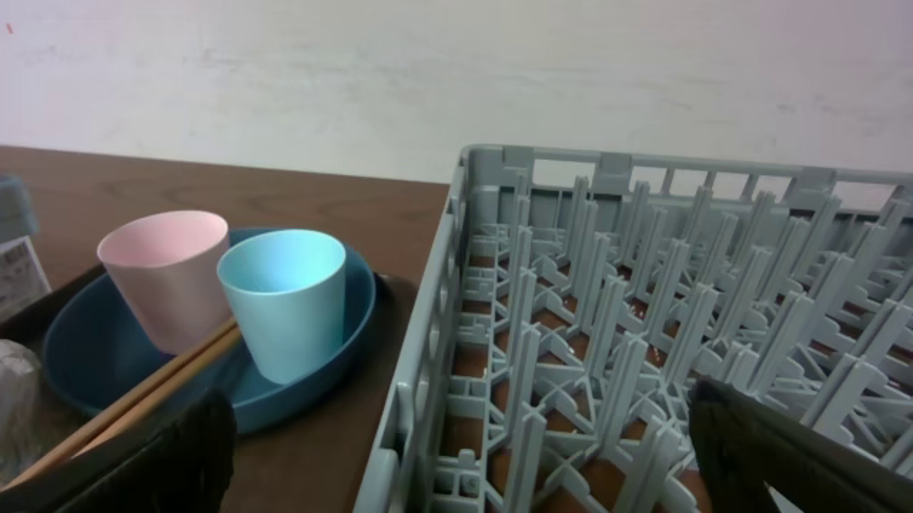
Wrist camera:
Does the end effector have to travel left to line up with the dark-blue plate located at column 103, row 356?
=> Yes.
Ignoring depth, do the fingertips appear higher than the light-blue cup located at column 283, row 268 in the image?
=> No.
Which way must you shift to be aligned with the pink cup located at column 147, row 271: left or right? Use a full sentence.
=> To grasp the pink cup located at column 147, row 271, the jaws have to slide left.
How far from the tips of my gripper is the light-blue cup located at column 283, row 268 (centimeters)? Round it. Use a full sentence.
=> The straight-line distance between the gripper tips and the light-blue cup located at column 283, row 268 is 25 centimeters.
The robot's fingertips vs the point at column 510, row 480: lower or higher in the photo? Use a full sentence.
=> In the photo, the robot's fingertips appear higher than the point at column 510, row 480.
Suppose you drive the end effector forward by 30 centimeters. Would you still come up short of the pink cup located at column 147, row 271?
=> No.
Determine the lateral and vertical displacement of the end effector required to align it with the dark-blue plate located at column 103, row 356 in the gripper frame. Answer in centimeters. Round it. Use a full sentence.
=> Aligning the claw with the dark-blue plate located at column 103, row 356 in gripper coordinates takes 23 centimeters left and 12 centimeters down.
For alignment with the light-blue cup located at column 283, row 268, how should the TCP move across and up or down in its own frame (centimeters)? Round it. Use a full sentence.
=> To line the gripper up with the light-blue cup located at column 283, row 268 in its own frame, it should move 12 centimeters left and 7 centimeters down.
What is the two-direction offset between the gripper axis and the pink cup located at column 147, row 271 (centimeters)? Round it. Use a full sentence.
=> In the gripper frame, pointing the fingers straight at the pink cup located at column 147, row 271 calls for a shift of 18 centimeters left and 5 centimeters down.
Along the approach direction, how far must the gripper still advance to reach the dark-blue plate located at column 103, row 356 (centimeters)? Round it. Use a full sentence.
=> The approach-axis offset between the TCP and the dark-blue plate located at column 103, row 356 is 18 centimeters.
